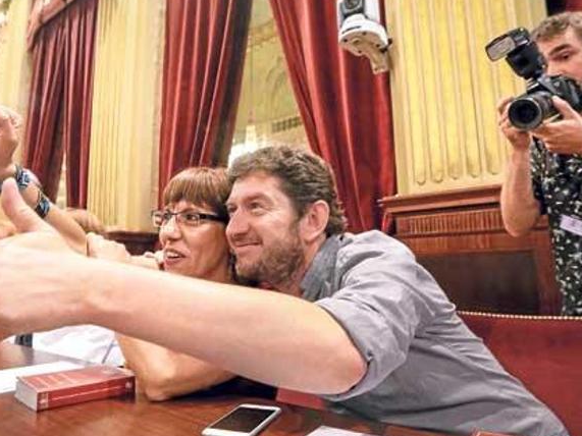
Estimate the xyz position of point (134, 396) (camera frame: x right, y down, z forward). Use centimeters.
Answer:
(-31, 35, 86)

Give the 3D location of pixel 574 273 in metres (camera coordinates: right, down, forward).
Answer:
(0.73, 0.15, 1.22)

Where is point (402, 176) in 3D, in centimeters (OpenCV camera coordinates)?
(46, -17, 191)

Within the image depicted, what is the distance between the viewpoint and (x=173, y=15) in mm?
3210

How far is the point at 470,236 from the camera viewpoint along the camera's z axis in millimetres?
1569

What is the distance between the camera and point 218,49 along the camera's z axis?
283 cm

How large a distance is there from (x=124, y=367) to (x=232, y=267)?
0.39 m

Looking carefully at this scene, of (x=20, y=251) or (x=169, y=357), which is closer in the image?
(x=20, y=251)

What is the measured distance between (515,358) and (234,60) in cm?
243

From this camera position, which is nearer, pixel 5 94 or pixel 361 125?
pixel 361 125

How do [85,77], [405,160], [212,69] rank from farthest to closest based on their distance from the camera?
[85,77]
[212,69]
[405,160]

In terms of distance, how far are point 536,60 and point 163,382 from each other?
1167 mm

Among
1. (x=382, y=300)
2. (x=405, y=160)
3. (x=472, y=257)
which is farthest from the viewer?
(x=405, y=160)

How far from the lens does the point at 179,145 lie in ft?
9.70

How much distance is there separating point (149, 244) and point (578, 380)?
279 cm

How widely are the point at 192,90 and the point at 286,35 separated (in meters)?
0.81

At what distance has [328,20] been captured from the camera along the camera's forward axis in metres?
2.26

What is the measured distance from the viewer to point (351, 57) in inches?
83.6

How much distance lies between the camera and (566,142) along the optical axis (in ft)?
3.59

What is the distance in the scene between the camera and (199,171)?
1.30 meters

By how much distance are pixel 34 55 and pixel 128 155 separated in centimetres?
263

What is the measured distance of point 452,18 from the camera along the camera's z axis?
5.74 ft

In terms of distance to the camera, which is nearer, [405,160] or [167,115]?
[405,160]
